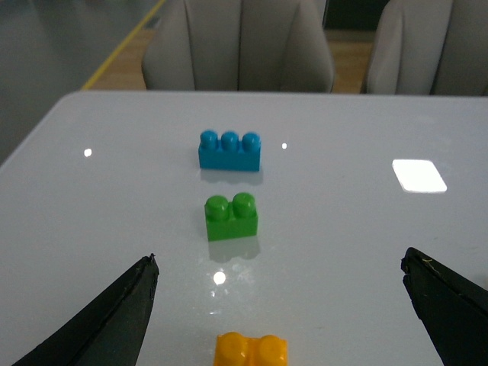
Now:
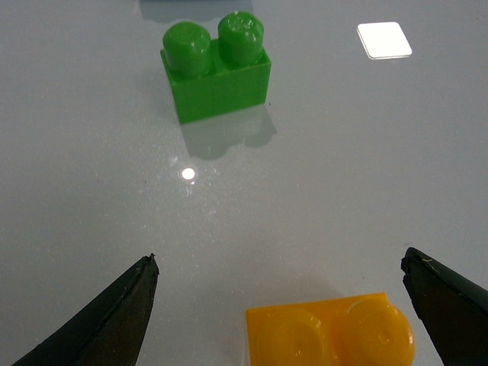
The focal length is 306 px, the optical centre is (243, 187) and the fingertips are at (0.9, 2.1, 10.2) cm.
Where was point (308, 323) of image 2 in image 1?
[240, 339]
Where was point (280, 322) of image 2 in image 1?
[227, 336]
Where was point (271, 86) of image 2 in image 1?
[260, 227]
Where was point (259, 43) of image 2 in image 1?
[252, 207]
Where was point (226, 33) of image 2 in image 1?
[235, 202]
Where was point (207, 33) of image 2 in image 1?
[227, 201]
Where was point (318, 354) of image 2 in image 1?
[240, 351]
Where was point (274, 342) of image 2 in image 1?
[222, 343]
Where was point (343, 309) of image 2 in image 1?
[259, 339]
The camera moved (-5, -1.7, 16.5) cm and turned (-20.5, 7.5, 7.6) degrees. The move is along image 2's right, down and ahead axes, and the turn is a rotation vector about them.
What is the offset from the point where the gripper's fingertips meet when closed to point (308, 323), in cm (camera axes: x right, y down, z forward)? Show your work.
Same point in image 1: (240, 339)
Lens distortion: small
Without the rotation = (240, 339) rotated by (20.5, -7.5, -7.6) degrees = (213, 221)
Parallax in y = 221 - 323 = -102 px
Pixels from centre = 221 - 187 = 34 px
Depth = (focal length * move down - pixels from centre * move ahead) / parallax = (306 * (-1.7) - 34 * 16.5) / (-102) = (-520.2 - 561) / (-102) = -1081.2 / (-102) = 10.6 cm
Right of the camera = (x - centre x) * depth / focal length = (308 - 243) * 10.6 / 306 = 2.3 cm
Down from the camera = (y - centre y) * depth / focal length = (323 - 187) * 10.6 / 306 = 4.7 cm
From the fingertips = (right, down, depth) - fingertips = (2.3, 4.7, 10.6) - (0.9, 2.1, 10.2) = (1.4, 2.6, 0.4) cm
Between the fingers? no
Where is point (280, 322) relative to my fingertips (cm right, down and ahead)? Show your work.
Same point in image 1: (227, 336)
Lens distortion: small
Without the rotation = (227, 336) rotated by (20.5, -7.5, -7.6) degrees = (201, 221)
Parallax in y = 221 - 322 = -101 px
Pixels from centre = 221 - 187 = 34 px
Depth = (focal length * move down - pixels from centre * move ahead) / parallax = (306 * (-1.7) - 34 * 16.5) / (-101) = (-520.2 - 561) / (-101) = -1081.2 / (-101) = 10.7 cm
Right of the camera = (x - centre x) * depth / focal length = (280 - 243) * 10.7 / 306 = 1.3 cm
Down from the camera = (y - centre y) * depth / focal length = (322 - 187) * 10.7 / 306 = 4.7 cm
From the fingertips = (right, down, depth) - fingertips = (1.3, 4.7, 10.7) - (0.9, 2.1, 10.2) = (0.4, 2.6, 0.5) cm
Between the fingers? no
